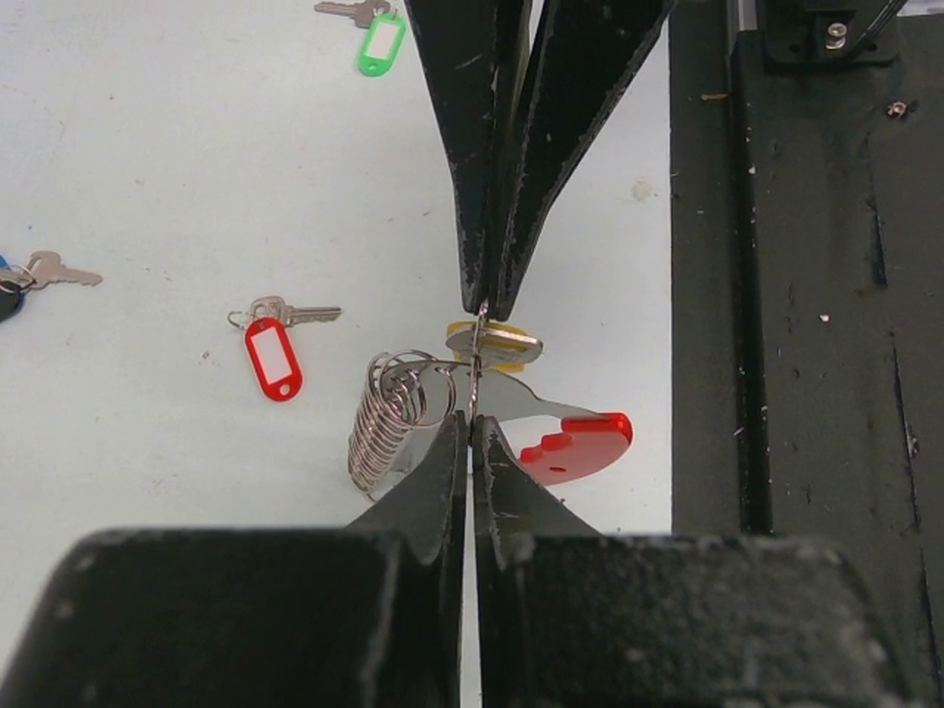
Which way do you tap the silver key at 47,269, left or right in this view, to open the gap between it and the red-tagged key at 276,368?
left
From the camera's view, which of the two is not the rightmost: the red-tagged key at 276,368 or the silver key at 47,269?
the silver key
